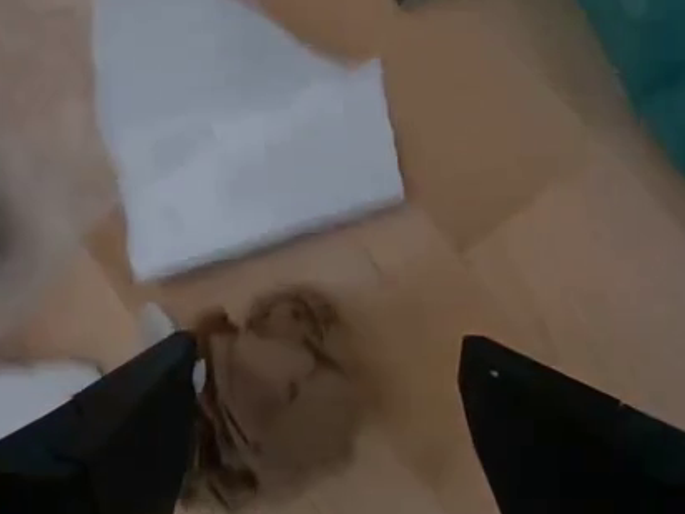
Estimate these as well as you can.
Operator: Compare the depth of point (x=122, y=39) and point (x=225, y=420). Which is farther? Use a full sentence.
Robot: From the camera's viewpoint, the farther of point (x=122, y=39) and point (x=225, y=420) is point (x=122, y=39).
Operator: Compare the depth of point (x=39, y=340) and point (x=537, y=45). Which is farther? Use a full sentence.
Robot: From the camera's viewpoint, the farther of point (x=39, y=340) and point (x=537, y=45) is point (x=39, y=340).
Operator: What depth does the camera see point (x=684, y=20) at? Use a full sentence.
Robot: As far as I can tell, point (x=684, y=20) is 125 millimetres from the camera.
Operator: Camera distance of point (x=546, y=286)? Use a full sentence.
Robot: Measured from the camera, point (x=546, y=286) is 140 millimetres away.
Operator: Please determine how far apart point (x=546, y=286) and point (x=122, y=39) are. Use a full sentence.
Robot: A string stretched from point (x=546, y=286) to point (x=122, y=39) would measure 138 millimetres.
Operator: the depth at point (x=363, y=162)? Use a full sentence.
Robot: The camera is separated from point (x=363, y=162) by 148 millimetres.
Operator: If you measured straight from point (x=684, y=20) to point (x=537, y=45) with a ruler, what would you get? Tell me briefly.
Robot: Straight-line distance, point (x=684, y=20) to point (x=537, y=45): 30 millimetres.
